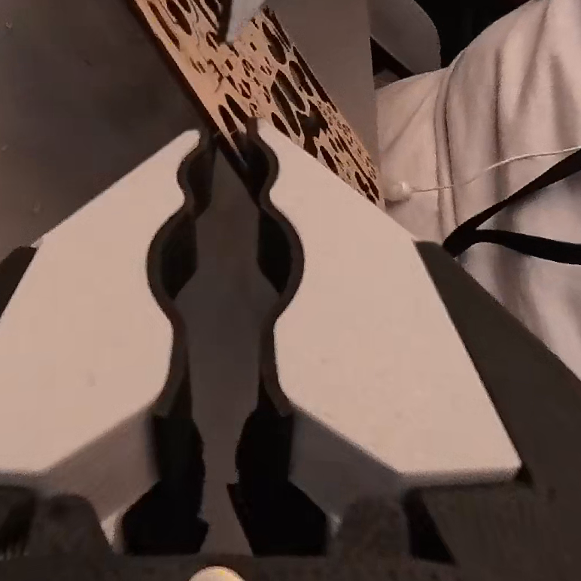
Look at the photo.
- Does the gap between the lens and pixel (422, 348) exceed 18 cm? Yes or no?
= No
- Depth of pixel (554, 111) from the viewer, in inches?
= 13.6
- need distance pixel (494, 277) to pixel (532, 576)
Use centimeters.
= 31.2
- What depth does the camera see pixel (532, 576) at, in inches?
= 2.5
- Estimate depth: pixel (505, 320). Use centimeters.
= 8.7
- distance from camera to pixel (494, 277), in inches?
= 14.1
